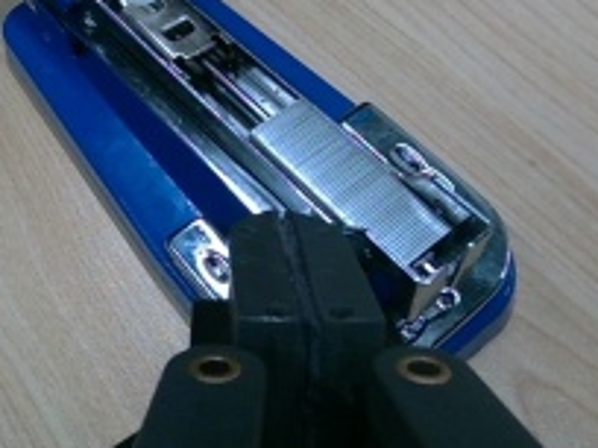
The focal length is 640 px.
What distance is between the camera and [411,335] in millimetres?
110

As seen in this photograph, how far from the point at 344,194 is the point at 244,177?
21 mm

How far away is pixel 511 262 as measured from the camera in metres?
0.123

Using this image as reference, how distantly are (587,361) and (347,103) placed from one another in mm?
71

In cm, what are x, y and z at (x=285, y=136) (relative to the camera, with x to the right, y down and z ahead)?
(-0.3, -1.6, 11.7)

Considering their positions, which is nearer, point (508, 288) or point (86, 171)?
point (508, 288)

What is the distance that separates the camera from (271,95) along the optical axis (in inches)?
4.85

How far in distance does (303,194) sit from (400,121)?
5.2cm

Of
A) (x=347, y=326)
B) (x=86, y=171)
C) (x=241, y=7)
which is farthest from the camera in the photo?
(x=241, y=7)

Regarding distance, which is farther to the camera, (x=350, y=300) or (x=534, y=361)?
(x=534, y=361)

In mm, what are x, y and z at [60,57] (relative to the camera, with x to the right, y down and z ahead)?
(-57, -40, 146)

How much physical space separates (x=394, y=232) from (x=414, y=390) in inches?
1.70

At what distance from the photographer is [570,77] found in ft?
0.533

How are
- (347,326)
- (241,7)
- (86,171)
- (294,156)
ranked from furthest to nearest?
(241,7), (86,171), (294,156), (347,326)

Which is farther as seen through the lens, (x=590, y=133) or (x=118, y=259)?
(x=590, y=133)

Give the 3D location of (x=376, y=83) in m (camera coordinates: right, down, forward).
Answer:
(0.019, -0.035, 0.160)

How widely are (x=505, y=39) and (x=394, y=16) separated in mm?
29

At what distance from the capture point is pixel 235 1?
17.4 cm

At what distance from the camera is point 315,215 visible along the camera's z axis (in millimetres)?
115

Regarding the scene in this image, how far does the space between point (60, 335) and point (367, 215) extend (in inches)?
2.63

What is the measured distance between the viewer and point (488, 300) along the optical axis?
0.119 metres

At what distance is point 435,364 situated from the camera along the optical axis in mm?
73

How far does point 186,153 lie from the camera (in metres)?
0.126
